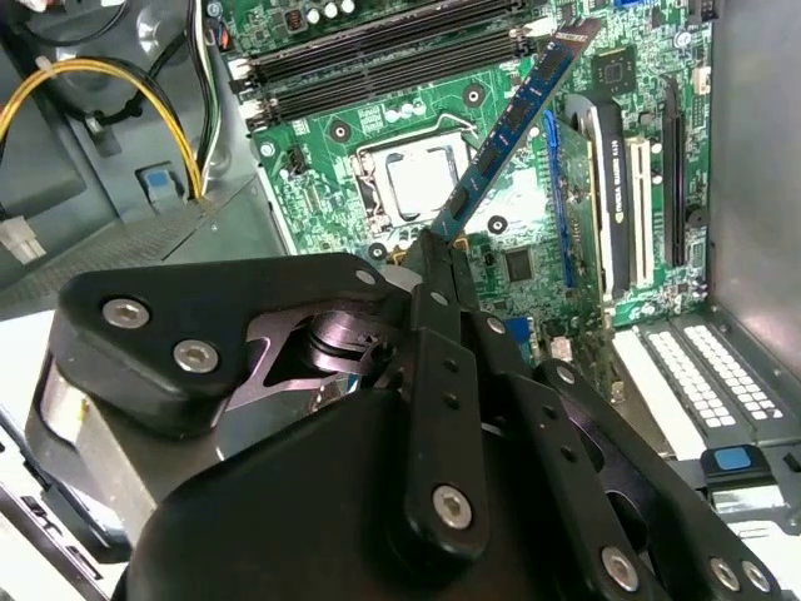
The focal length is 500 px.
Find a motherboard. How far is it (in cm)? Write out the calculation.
Position in the image: (371, 100)
Endpoints: (268, 194), (707, 194)
Apparent size = 707 - 268 = 439 px
Physical size ≈ 25.4 cm
Distance from the camera = focal length * physical size / apparent size = 500 * 25.4 / 439 = 28.9 cm
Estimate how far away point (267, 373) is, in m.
0.100
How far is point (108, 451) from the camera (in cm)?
6.9
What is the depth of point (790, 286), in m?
0.233
